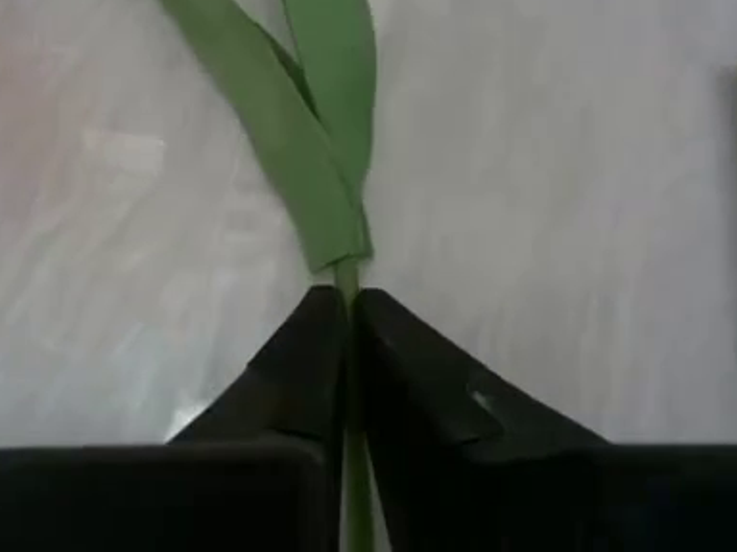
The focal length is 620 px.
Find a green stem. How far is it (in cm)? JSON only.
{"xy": [356, 487], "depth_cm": 9.9}
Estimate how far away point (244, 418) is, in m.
0.062
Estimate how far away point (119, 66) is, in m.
0.131
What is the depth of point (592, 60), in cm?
12.6
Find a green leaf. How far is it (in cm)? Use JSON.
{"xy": [233, 46], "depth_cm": 12.8}
